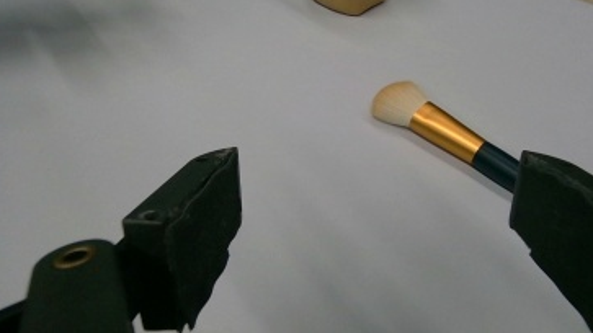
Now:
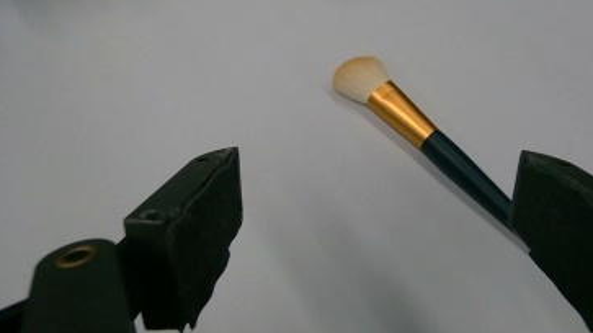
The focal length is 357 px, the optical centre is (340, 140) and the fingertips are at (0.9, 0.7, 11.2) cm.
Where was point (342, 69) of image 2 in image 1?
[380, 94]
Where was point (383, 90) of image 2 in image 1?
[424, 111]
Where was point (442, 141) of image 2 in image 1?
[495, 152]
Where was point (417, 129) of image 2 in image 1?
[465, 144]
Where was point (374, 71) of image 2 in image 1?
[413, 93]
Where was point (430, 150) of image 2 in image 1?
[483, 164]
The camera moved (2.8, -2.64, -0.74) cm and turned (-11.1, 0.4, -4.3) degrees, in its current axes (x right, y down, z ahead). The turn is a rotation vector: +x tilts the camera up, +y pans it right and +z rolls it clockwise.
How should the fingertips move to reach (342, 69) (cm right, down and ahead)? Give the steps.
Same point in image 1: (380, 94)
Lens distortion: small
Corrected for the turn = (380, 94) rotated by (11.1, -0.4, 4.3) degrees = (385, 24)
Shift in y = 24 − 69 = -45 px
Pixels from centre = 24 − 140 = -116 px
Depth = (focal length × move down − pixels from centre × move ahead) / shift = (357 × (-2.64) − (-116) × (-0.74)) / (-45) = (-942.48 − 85.84) / (-45) = -1028.32 / (-45) = 22.9 cm
Right of the camera = (x − centre x) × depth / focal length = (342 − 340) × 22.9 / 357 = 0.1 cm
Down from the camera = (y − centre y) × depth / focal length = (69 − 140) × 22.9 / 357 = -4.6 cm
Offset = (right, down, depth) − fingertips = (0.1, -4.6, 22.9) − (0.9, 0.7, 11.2) = (-0.8, -5.3, 11.7) cm
Between the fingers? no
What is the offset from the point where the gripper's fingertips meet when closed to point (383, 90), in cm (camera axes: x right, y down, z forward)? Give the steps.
Same point in image 1: (424, 111)
Lens distortion: small
Corrected for the turn = (424, 111) rotated by (11.1, -0.4, 4.3) degrees = (429, 46)
Shift in x = 429 − 383 = 46 px
Pixels from centre = 429 − 340 = 89 px
Depth = (focal length × move right − pixels from centre × move ahead) / shift = (357 × 2.8 − 89 × (-0.74)) / 46 = (999.6 − (-65.86)) / 46 = 1065.46 / 46 = 23.2 cm
Right of the camera = (x − centre x) × depth / focal length = (383 − 340) × 23.2 / 357 = 2.8 cm
Down from the camera = (y − centre y) × depth / focal length = (90 − 140) × 23.2 / 357 = -3.2 cm
Offset = (right, down, depth) − fingertips = (2.8, -3.2, 23.2) − (0.9, 0.7, 11.2) = (1.9, -3.9, 12.0) cm
Between the fingers? no
